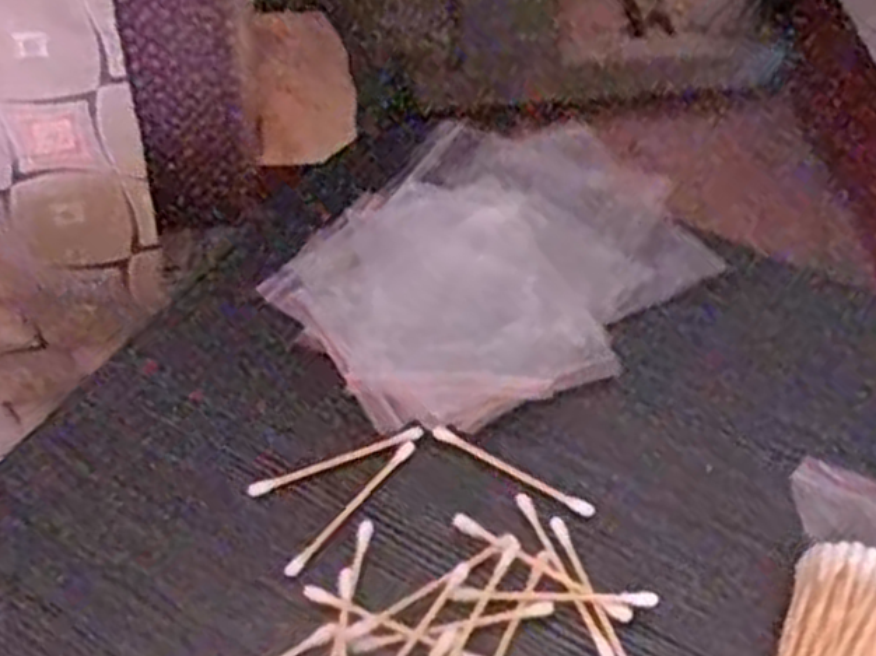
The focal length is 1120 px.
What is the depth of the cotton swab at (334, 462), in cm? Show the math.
Endpoints: (245, 494), (422, 432)
Actual size ≈ 7.2 cm
Size in the image = sqrt((422 - 245)^2 + (494 - 432)^2) = 188 px
Depth = focal length * actual size / size in the image = 1120 * 7.2 / 188 = 42.9 cm
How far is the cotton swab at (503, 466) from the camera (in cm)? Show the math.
Endpoints: (429, 428), (594, 515)
Actual size ≈ 7.1 cm
Size in the image = sqrt((594 - 429)^2 + (515 - 428)^2) = 187 px
Depth = focal length * actual size / size in the image = 1120 * 7.1 / 187 = 42.5 cm
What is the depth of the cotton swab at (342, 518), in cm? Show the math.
Endpoints: (414, 440), (285, 576)
Actual size ≈ 7.0 cm
Size in the image = sqrt((414 - 285)^2 + (576 - 440)^2) = 187 px
Depth = focal length * actual size / size in the image = 1120 * 7.0 / 187 = 41.9 cm
